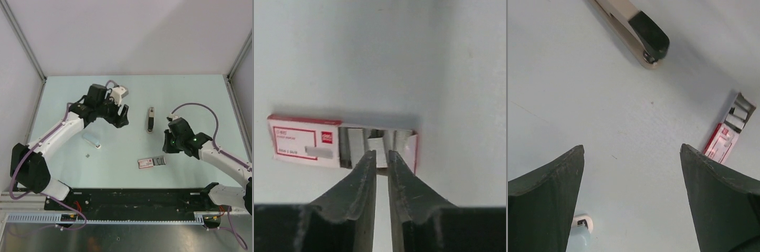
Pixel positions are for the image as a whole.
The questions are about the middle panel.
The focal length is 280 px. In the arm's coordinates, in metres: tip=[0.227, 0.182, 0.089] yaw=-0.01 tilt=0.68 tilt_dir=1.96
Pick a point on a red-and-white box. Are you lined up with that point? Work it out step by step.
Red-and-white box: at (305, 142)
Spot straight below the gripper: (411, 122)
Gap right in the picture ≈ -0.087 m
Gap up in the picture ≈ -0.021 m
Picture right, in the arm's axes = (cos(yaw), sin(yaw)) = (cos(-0.01), sin(-0.01)) = (1.000, -0.010)
Picture up, in the arm's axes = (-sin(yaw), cos(yaw)) = (0.010, 1.000)
Move = gap right × picture right + gap up × picture up = -0.087 × (1.000, -0.010) + (-0.021) × (0.010, 1.000) = (-0.087, -0.020) m
New position = tip + move = (0.227, 0.182) + (-0.087, -0.020) = (0.140, 0.162) m
Distance to move = √((-0.087)² + (-0.020)²) = 0.089 m
Lined up (within 0.02 m)? 0.089 ≥ 0.02, so no
